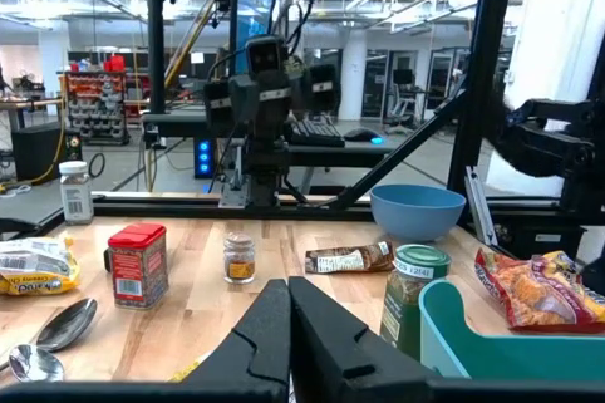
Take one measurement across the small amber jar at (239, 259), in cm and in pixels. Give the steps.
Real size ≈ 6.4 cm
Opposite edges: (239, 232), (239, 283)
Apparent size = 283 − 232 = 51 px
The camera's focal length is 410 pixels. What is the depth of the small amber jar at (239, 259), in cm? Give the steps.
Depth = focal length × real size / apparent size = 410 × 6.4 / 51 = 51.5 cm
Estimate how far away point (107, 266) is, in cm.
55.6
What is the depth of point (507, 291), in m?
0.443
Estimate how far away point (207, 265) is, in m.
0.571
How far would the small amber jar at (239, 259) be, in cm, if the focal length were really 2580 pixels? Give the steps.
Depth = focal length × real size / apparent size = 2580 × 6.4 / 51 = 323.8 cm
